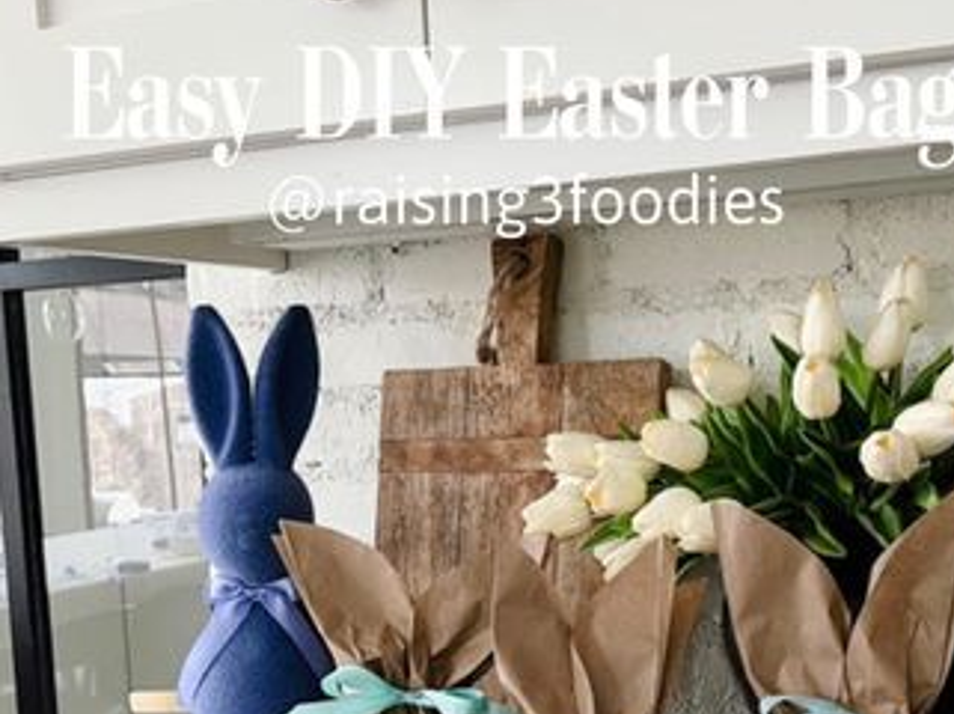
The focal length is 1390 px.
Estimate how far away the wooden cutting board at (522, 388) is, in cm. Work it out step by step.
Endpoints: (405, 579), (656, 359)
Actual span ≈ 28.3 cm
Span in the image = √((656 − 405)² + (579 − 359)²) = 334 px
Distance = focal length × actual span ÷ span in the image = 1390 × 28.3 ÷ 334 = 117.8 cm
